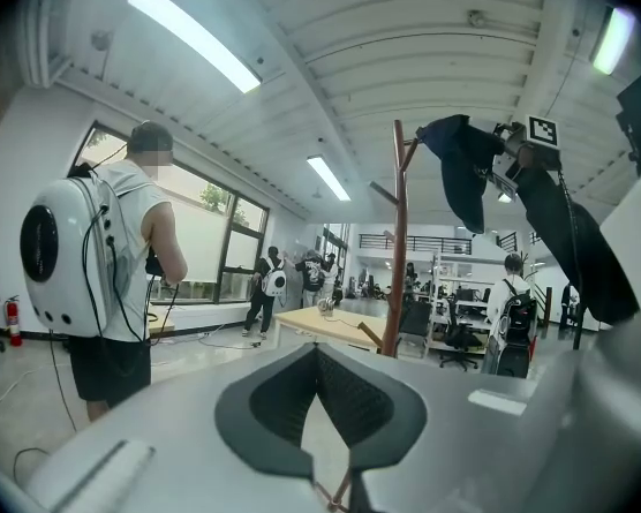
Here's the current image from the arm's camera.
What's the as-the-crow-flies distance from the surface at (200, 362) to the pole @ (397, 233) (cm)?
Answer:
The distance is about 247cm.
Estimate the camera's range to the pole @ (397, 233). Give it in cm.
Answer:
It's 44cm away.
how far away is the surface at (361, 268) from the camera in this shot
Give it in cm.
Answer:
620cm, roughly.
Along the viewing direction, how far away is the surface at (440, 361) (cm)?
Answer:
Close to 229cm.
